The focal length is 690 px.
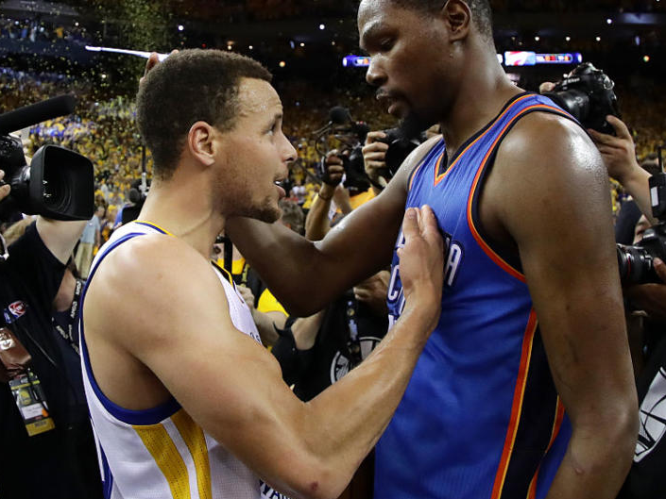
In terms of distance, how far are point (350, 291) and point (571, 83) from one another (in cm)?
143

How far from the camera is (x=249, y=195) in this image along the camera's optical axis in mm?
1579

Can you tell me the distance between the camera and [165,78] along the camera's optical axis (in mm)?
1557

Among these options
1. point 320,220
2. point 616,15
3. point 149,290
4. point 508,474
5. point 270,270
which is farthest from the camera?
point 616,15

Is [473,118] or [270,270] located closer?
[473,118]

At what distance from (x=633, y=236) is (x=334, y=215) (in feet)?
7.87

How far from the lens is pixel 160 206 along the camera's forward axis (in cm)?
154

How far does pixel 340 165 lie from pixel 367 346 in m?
0.91

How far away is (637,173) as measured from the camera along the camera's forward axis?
231 cm

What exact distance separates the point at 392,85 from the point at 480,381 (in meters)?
0.73

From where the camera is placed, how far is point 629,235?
3746 millimetres

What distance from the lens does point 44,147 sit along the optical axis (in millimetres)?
1646

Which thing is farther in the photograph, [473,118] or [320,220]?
[320,220]

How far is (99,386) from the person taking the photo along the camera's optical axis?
133 cm

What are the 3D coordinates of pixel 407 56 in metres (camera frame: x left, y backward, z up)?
(-0.18, -1.65, 0.47)

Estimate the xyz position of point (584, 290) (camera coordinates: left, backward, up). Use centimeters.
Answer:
(-48, -134, -8)

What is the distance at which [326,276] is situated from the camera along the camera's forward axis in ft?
6.64

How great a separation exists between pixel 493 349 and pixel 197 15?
21007 mm

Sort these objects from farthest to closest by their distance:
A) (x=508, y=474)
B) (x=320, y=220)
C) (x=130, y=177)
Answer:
(x=130, y=177) → (x=320, y=220) → (x=508, y=474)

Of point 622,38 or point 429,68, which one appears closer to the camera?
point 429,68

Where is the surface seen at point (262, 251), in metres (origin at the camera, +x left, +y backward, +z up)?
(0.21, -1.97, -0.01)

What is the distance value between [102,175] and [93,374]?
40.9 ft

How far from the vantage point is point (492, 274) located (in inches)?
58.4
